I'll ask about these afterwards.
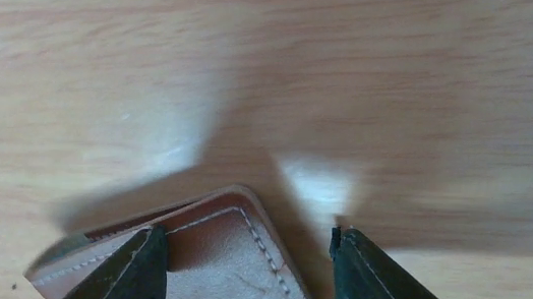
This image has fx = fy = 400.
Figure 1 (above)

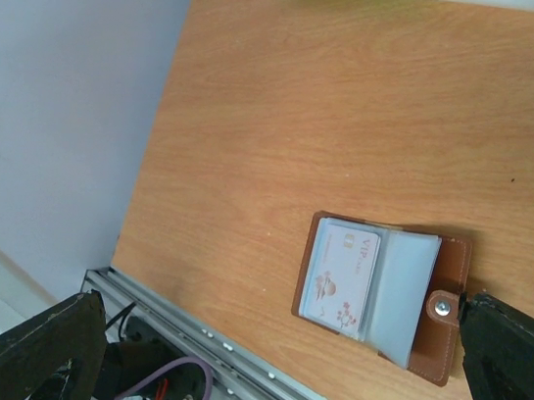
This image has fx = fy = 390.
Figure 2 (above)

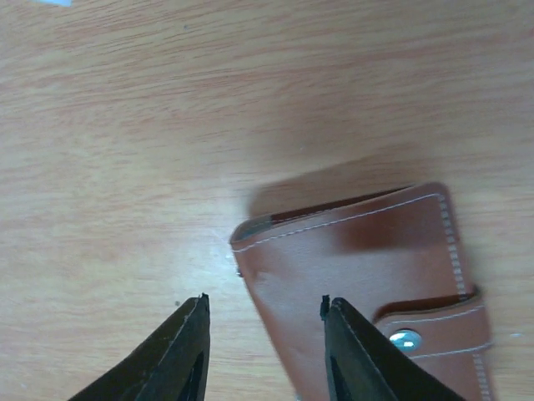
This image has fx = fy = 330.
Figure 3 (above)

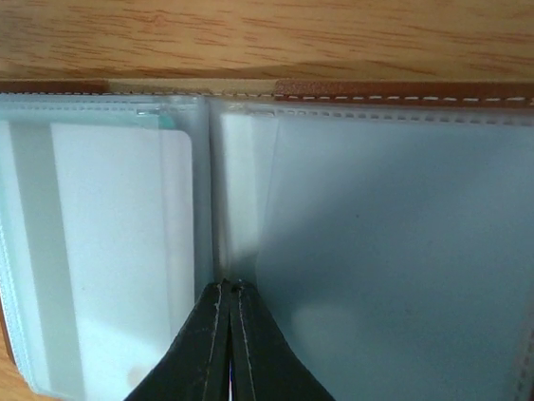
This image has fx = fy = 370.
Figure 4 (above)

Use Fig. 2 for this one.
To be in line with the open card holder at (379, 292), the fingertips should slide 81 millimetres right.
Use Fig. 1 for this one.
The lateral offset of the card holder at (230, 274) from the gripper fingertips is 5 millimetres left.
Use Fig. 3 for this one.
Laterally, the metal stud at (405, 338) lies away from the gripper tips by 49 millimetres right.
